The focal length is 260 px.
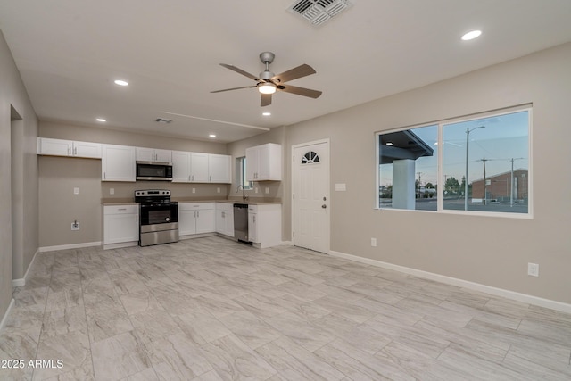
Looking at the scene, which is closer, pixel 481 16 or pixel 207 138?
pixel 481 16

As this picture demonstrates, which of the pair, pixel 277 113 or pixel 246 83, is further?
pixel 277 113

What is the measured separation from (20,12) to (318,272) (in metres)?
4.09

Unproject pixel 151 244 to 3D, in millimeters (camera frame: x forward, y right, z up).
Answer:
(5609, -2908, -1159)

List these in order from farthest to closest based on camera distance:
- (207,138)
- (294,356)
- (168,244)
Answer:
(207,138)
(168,244)
(294,356)

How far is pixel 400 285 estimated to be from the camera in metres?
3.24

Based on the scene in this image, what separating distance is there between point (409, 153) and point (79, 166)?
6432 millimetres

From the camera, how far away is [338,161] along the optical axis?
4.63m

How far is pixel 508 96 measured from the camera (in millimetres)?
2867

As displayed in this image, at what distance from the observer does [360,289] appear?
10.3 ft

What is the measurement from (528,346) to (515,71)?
8.88 ft

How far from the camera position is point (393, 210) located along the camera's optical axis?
3.90 m

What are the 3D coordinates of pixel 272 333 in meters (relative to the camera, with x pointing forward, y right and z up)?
(2.21, -0.11, -1.22)

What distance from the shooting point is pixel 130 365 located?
1804 millimetres

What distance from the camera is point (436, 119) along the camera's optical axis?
11.3 ft

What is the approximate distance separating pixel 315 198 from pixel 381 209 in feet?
4.54

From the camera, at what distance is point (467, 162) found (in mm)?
3293

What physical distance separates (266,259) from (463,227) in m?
2.97

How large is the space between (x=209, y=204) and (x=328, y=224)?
338cm

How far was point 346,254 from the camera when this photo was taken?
4.50 meters

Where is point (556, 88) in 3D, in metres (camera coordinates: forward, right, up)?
(2.59, 2.71, 1.02)

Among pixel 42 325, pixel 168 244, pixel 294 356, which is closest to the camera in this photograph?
pixel 294 356

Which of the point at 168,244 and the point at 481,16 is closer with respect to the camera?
the point at 481,16
